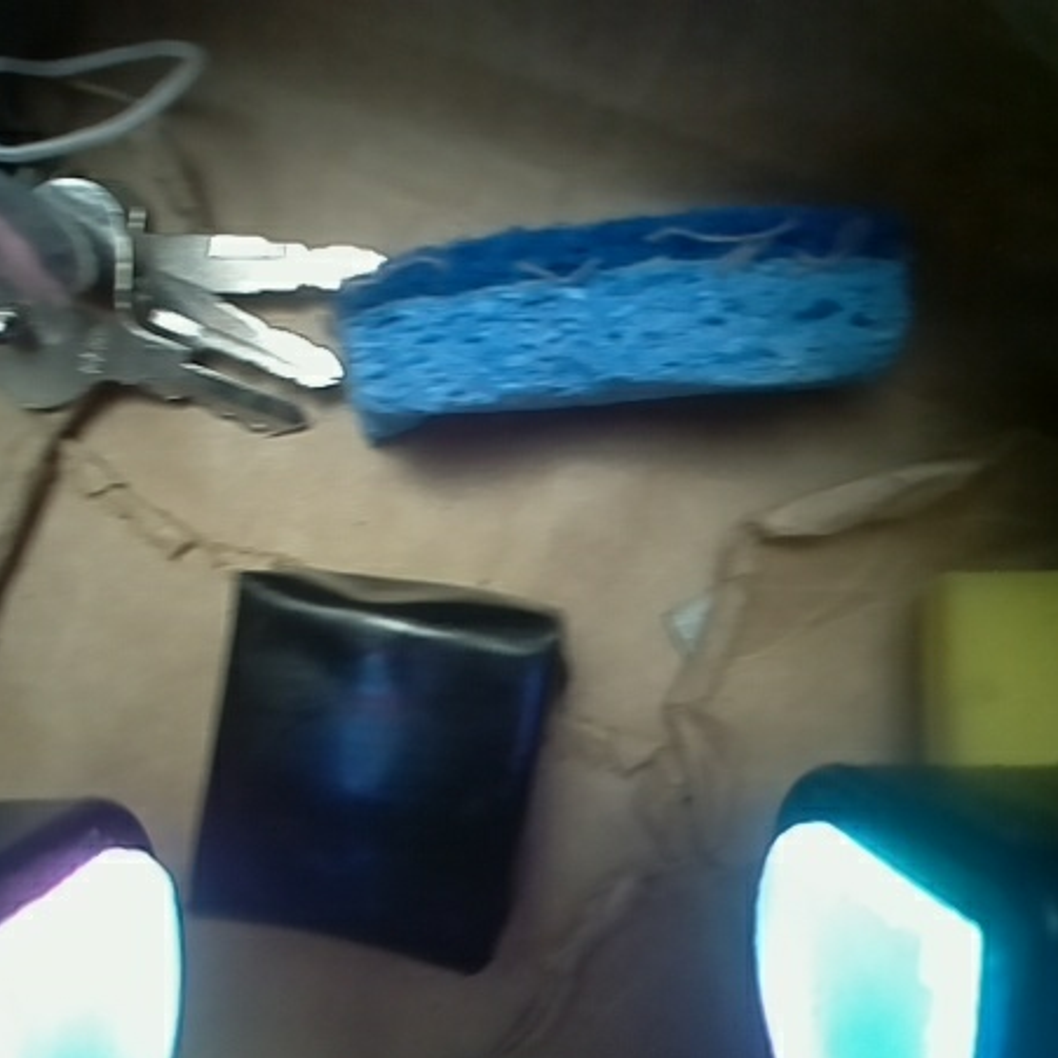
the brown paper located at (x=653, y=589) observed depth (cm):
11.2
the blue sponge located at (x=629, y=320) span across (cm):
2.1
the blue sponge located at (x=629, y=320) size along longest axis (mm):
67
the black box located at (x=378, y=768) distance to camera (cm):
9.2
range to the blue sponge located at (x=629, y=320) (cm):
8.8
